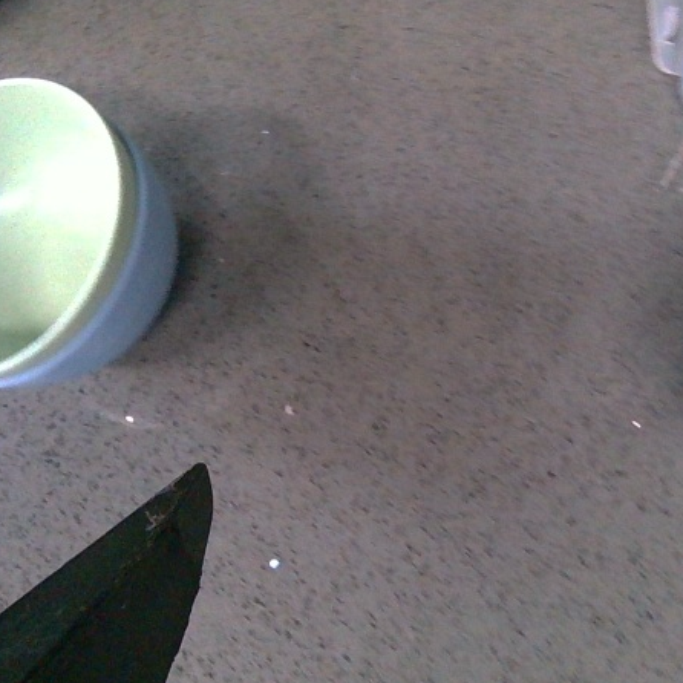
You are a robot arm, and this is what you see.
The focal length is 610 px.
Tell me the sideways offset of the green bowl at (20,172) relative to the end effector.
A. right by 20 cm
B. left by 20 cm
B.
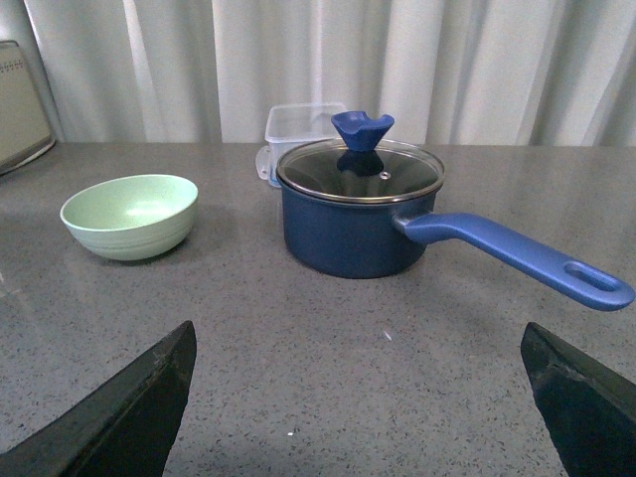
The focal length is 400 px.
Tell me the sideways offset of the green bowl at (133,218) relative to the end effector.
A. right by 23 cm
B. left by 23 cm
B.
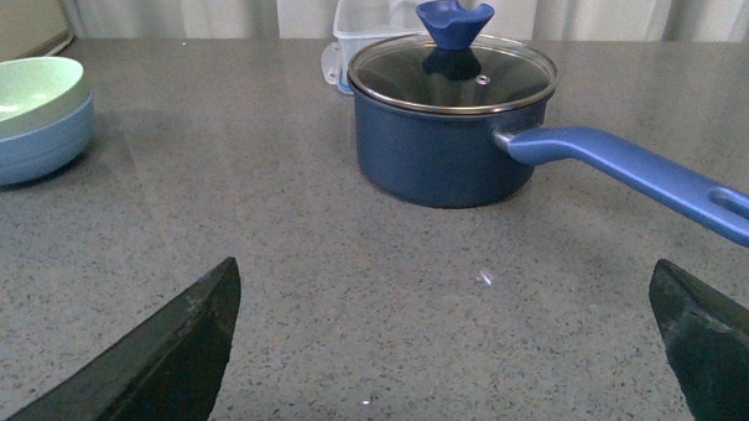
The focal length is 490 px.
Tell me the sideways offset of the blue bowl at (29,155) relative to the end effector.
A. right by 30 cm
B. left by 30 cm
B.
